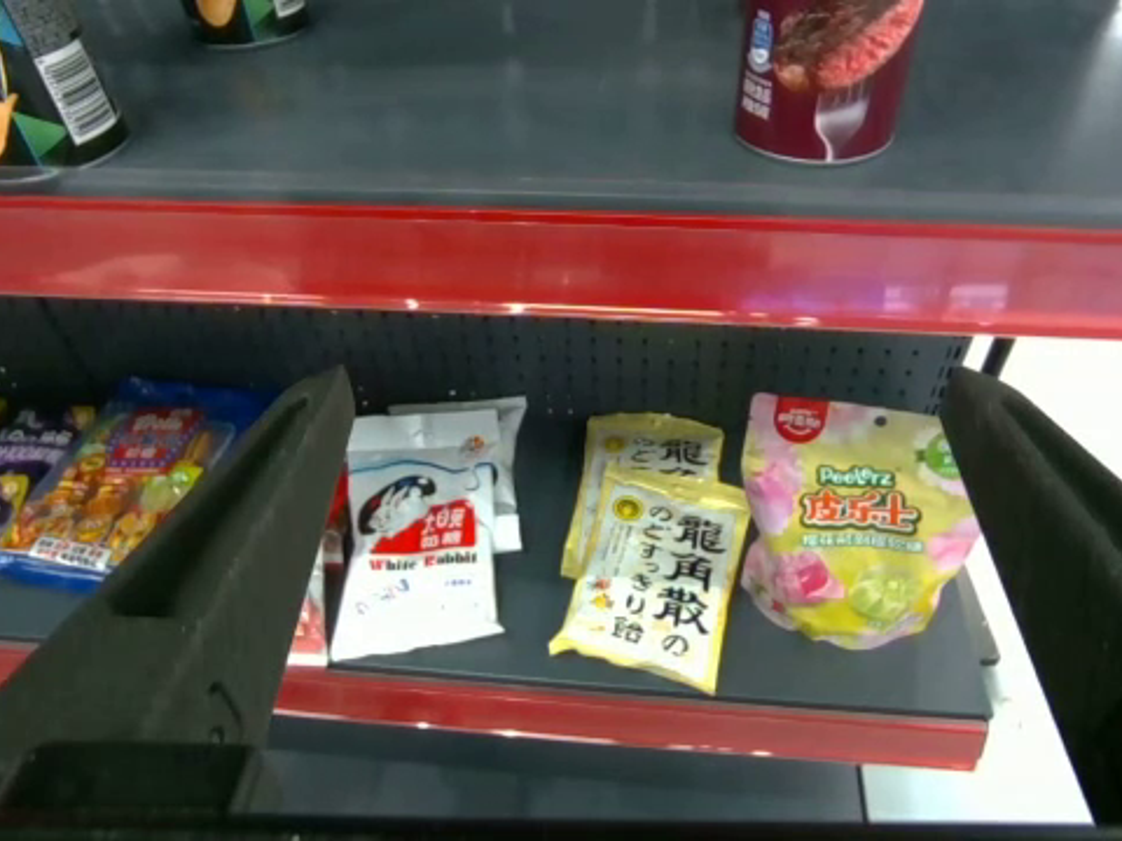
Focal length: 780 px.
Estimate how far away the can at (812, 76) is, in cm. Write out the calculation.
Physical span ~ 5.8 cm
Edges: (745, 70), (903, 85)
Apparent span = sqrt((903 - 745)**2 + (85 - 70)**2) = 159 px
Distance from the camera = focal length * physical span / apparent span = 780 * 5.8 / 159 = 28.5 cm
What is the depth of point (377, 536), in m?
0.65
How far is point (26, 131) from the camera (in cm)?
29.6
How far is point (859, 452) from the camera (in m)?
0.53
